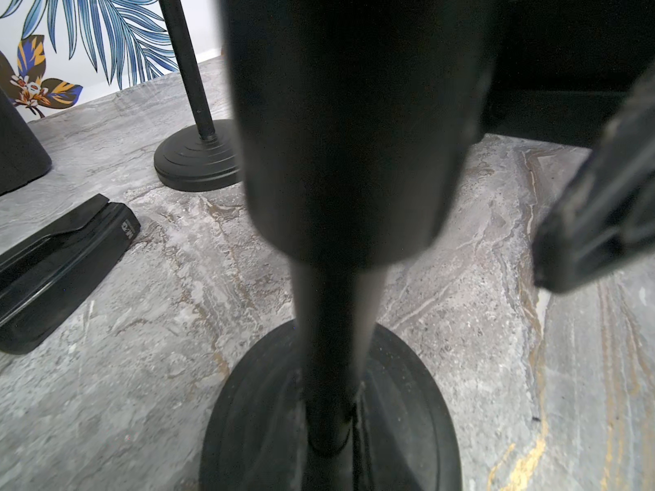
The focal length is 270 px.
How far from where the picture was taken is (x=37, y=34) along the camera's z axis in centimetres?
37.7

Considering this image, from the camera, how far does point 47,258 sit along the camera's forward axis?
0.586 ft

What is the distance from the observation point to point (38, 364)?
16.1 cm

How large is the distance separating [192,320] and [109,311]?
0.186 feet

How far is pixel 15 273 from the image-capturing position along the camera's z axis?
17.4 centimetres

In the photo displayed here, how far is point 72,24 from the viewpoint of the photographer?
399 mm

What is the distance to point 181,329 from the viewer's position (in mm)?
171

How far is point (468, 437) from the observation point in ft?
0.429

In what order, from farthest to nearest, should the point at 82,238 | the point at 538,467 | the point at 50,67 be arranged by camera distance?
the point at 50,67, the point at 82,238, the point at 538,467

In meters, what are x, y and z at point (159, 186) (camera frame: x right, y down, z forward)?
(-0.164, -0.054, 0.270)

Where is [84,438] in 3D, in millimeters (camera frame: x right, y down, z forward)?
(-115, 86, 138)

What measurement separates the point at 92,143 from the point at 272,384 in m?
0.369

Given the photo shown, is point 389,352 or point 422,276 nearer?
point 389,352

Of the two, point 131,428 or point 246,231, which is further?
point 246,231

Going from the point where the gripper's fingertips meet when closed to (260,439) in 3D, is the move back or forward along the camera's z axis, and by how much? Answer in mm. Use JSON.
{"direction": "forward", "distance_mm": 25}

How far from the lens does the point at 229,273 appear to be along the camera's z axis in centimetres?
19.8

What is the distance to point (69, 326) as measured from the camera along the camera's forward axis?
6.92 inches

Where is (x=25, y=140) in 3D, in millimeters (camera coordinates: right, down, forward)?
(-291, -95, 266)

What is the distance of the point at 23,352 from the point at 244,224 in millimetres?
144

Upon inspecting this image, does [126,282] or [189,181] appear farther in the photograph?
[189,181]

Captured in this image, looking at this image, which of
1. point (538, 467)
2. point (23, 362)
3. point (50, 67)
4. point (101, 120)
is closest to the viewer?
point (538, 467)

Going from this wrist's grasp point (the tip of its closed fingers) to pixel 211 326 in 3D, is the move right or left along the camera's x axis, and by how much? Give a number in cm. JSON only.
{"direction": "left", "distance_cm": 7.3}

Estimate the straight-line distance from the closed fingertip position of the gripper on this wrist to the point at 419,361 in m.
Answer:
0.069

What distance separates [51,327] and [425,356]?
0.222 meters

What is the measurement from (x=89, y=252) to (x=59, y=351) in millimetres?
56

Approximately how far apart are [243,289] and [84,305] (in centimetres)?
10.3

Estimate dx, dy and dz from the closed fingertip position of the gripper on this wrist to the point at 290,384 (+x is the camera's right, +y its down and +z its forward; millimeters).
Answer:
(-20, 18, 41)
